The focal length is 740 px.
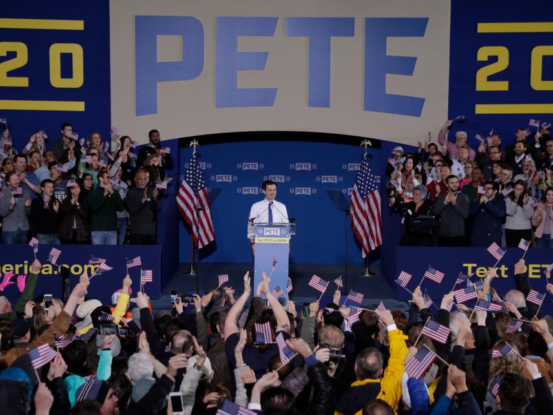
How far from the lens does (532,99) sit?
15633mm

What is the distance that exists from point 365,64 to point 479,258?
17.6 feet

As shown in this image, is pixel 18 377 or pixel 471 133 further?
pixel 471 133

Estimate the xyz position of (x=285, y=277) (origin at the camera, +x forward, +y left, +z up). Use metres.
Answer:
(10.89, -0.13, -1.03)

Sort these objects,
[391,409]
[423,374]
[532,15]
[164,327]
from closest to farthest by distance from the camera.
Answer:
[391,409] → [423,374] → [164,327] → [532,15]

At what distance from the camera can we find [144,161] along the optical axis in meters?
14.0

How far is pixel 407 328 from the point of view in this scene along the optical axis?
6.58 metres

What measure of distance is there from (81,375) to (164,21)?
1118 cm

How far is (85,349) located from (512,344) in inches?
135

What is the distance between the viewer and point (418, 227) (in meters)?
12.3

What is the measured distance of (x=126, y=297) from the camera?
24.7ft

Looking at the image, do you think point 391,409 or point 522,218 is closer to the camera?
point 391,409

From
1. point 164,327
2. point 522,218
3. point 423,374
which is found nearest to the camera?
point 423,374

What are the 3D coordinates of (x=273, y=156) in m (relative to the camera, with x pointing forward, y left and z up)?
(16.31, 0.06, 1.13)

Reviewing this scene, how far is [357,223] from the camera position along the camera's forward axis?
14587 mm

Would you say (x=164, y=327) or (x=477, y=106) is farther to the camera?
(x=477, y=106)

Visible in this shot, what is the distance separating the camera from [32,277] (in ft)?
27.2

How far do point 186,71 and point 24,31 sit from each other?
349cm

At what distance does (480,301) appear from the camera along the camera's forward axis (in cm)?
676

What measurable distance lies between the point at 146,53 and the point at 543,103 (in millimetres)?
8418

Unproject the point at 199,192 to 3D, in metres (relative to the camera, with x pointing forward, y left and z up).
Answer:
(14.34, 1.48, 0.29)

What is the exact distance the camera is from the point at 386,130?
15.7 m

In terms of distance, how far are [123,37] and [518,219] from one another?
28.7 feet
